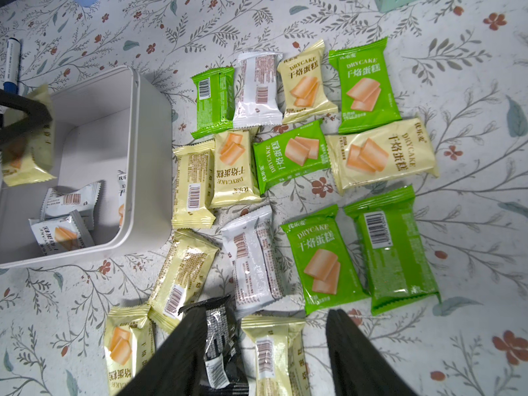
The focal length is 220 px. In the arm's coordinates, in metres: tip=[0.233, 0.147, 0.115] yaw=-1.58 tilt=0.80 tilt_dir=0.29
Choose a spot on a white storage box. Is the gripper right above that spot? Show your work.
White storage box: at (114, 134)
Spot straight below the gripper: (303, 294)
Offset right in the picture ≈ -0.255 m
Offset up in the picture ≈ 0.180 m
Picture right, in the arm's axes = (cos(yaw), sin(yaw)) = (cos(-1.58), sin(-1.58)) = (-0.009, -1.000)
Picture up, in the arm's axes = (-sin(yaw), cos(yaw)) = (1.000, -0.009)
Move = offset right × picture right + offset up × picture up = -0.255 × (-0.009, -1.000) + 0.180 × (1.000, -0.009) = (0.182, 0.253) m
Goal = tip + move = (0.233, 0.147) + (0.182, 0.253) = (0.415, 0.400) m
Length of the move = √(0.182² + 0.253²) = 0.312 m
Lined up (within 0.02 m)? 0.312 ≥ 0.02, so no
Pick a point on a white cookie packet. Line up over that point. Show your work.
White cookie packet: at (257, 110)
Spot straight below the gripper: (303, 294)
Offset right in the picture ≈ -0.042 m
Offset up in the picture ≈ 0.167 m
Picture right, in the arm's axes = (cos(yaw), sin(yaw)) = (cos(-1.58), sin(-1.58)) = (-0.009, -1.000)
Picture up, in the arm's axes = (-sin(yaw), cos(yaw)) = (1.000, -0.009)
Move = offset right × picture right + offset up × picture up = -0.042 × (-0.009, -1.000) + 0.167 × (1.000, -0.009) = (0.167, 0.040) m
Goal = tip + move = (0.233, 0.147) + (0.167, 0.040) = (0.400, 0.187) m
Length of the move = √(0.167² + 0.040²) = 0.172 m
Already lined up (within 0.02 m)? 0.172 ≥ 0.02, so no
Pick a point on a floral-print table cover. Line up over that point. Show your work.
Floral-print table cover: at (490, 65)
Spot straight below the gripper: (303, 294)
Offset right in the picture ≈ 0.170 m
Offset up in the picture ≈ 0.182 m
Picture right, in the arm's axes = (cos(yaw), sin(yaw)) = (cos(-1.58), sin(-1.58)) = (-0.009, -1.000)
Picture up, in the arm's axes = (-sin(yaw), cos(yaw)) = (1.000, -0.009)
Move = offset right × picture right + offset up × picture up = 0.170 × (-0.009, -1.000) + 0.182 × (1.000, -0.009) = (0.180, -0.172) m
Goal = tip + move = (0.233, 0.147) + (0.180, -0.172) = (0.413, -0.025) m
Length of the move = √(0.180² + (-0.172)²) = 0.249 m
Already lined up (within 0.02 m)? 0.249 ≥ 0.02, so no
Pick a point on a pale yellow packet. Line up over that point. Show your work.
Pale yellow packet: at (391, 151)
Spot straight below the gripper: (303, 294)
Offset right in the picture ≈ 0.079 m
Offset up in the picture ≈ 0.108 m
Picture right, in the arm's axes = (cos(yaw), sin(yaw)) = (cos(-1.58), sin(-1.58)) = (-0.009, -1.000)
Picture up, in the arm's axes = (-sin(yaw), cos(yaw)) = (1.000, -0.009)
Move = offset right × picture right + offset up × picture up = 0.079 × (-0.009, -1.000) + 0.108 × (1.000, -0.009) = (0.107, -0.080) m
Goal = tip + move = (0.233, 0.147) + (0.107, -0.080) = (0.340, 0.067) m
Length of the move = √(0.107² + (-0.080)²) = 0.134 m
Already lined up (within 0.02 m)? 0.134 ≥ 0.02, so no
